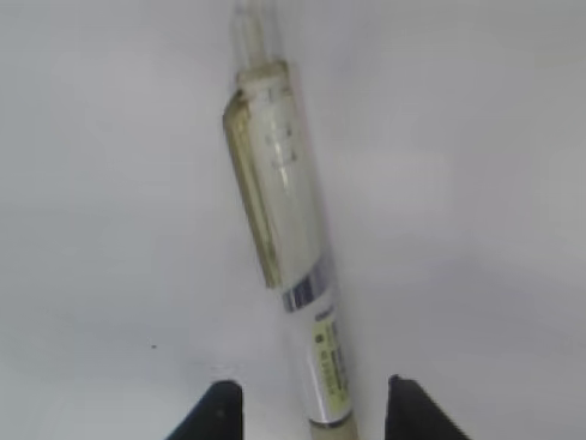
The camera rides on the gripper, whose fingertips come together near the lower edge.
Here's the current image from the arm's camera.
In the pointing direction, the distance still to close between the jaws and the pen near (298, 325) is 2 centimetres.
